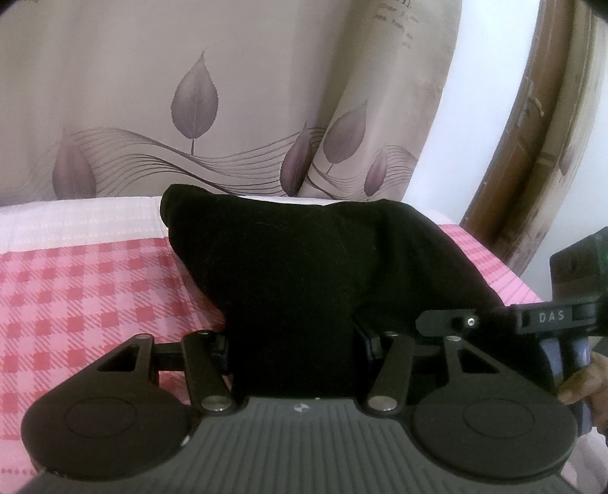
Of pixel column 97, row 321 and pixel column 461, row 466, nearest the camera position is pixel column 461, row 466.
Pixel column 160, row 83 is at a depth of 22.1cm.
Between pixel column 138, row 293 and pixel column 521, row 189, the one more in the foreground is pixel column 138, row 293.
In the depth comparison of pixel column 406, row 174 and pixel column 177, row 81, the closer one is pixel column 177, row 81.
